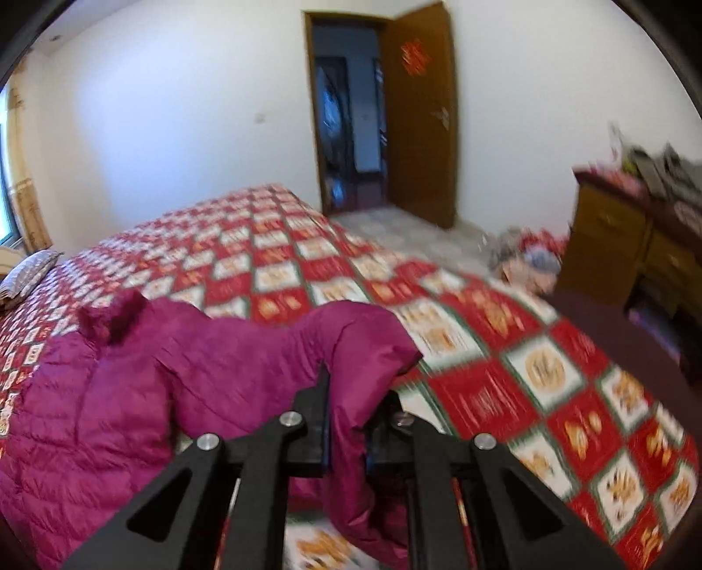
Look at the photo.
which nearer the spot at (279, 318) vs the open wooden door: spot at (279, 318)
